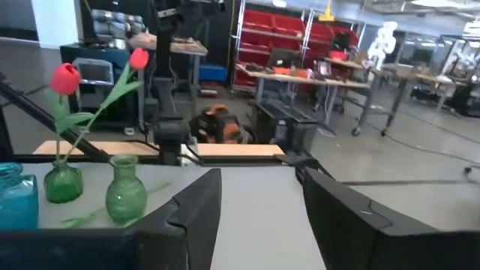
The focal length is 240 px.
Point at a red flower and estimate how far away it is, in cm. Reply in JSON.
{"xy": [65, 78], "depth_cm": 32.8}
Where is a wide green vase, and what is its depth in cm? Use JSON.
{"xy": [125, 199], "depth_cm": 44.5}
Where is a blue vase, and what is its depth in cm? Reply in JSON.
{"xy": [19, 190], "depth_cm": 38.2}
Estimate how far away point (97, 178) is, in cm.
57.6
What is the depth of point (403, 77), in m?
3.587
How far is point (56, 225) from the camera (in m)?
0.445
